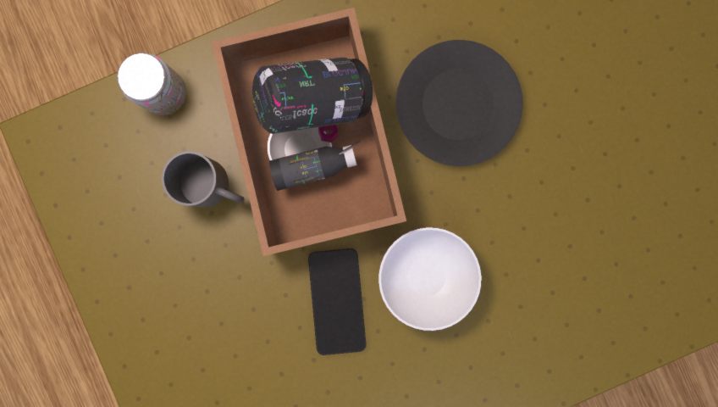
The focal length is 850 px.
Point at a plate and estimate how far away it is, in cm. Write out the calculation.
Pixel: (459, 103)
Edge pixels: (402, 74), (515, 131)
Span in the image = sqrt((515 - 402)**2 + (131 - 74)**2) = 127 px
Actual span ~ 18.7 cm
Depth = focal length * actual span / span in the image = 850 * 18.7 / 127 = 125.2 cm
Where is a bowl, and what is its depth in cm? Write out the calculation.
Pixel: (429, 279)
Edge pixels: (429, 228), (429, 330)
Span in the image = 330 - 228 = 102 px
Actual span ~ 14.6 cm
Depth = focal length * actual span / span in the image = 850 * 14.6 / 102 = 121.7 cm
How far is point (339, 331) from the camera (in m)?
1.257
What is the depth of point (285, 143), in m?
1.267
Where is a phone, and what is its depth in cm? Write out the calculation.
Pixel: (337, 301)
Edge pixels: (332, 250), (341, 353)
Span in the image = sqrt((341 - 332)**2 + (353 - 250)**2) = 103 px
Actual span ~ 15.1 cm
Depth = focal length * actual span / span in the image = 850 * 15.1 / 103 = 124.6 cm
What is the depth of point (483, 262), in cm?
126.9
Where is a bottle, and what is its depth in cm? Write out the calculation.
Pixel: (310, 166)
Edge pixels: (271, 175), (354, 155)
Span in the image = sqrt((354 - 271)**2 + (175 - 155)**2) = 85 px
Actual span ~ 12.0 cm
Depth = focal length * actual span / span in the image = 850 * 12.0 / 85 = 120.0 cm
